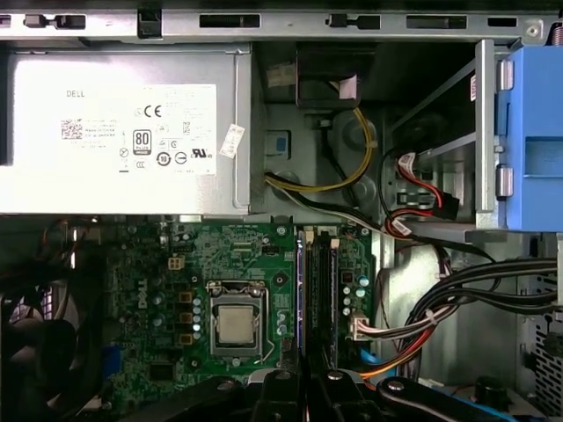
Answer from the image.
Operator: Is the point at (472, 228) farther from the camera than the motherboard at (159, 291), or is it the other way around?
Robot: That would be the motherboard at (159, 291).
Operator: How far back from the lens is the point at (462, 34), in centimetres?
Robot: I'd estimate 15.3 centimetres.
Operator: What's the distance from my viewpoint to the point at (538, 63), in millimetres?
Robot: I'd say 149 millimetres.
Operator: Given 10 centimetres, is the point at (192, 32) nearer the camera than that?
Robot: no
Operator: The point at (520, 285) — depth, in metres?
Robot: The depth is 0.316 metres.
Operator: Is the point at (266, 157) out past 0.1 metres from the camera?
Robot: yes
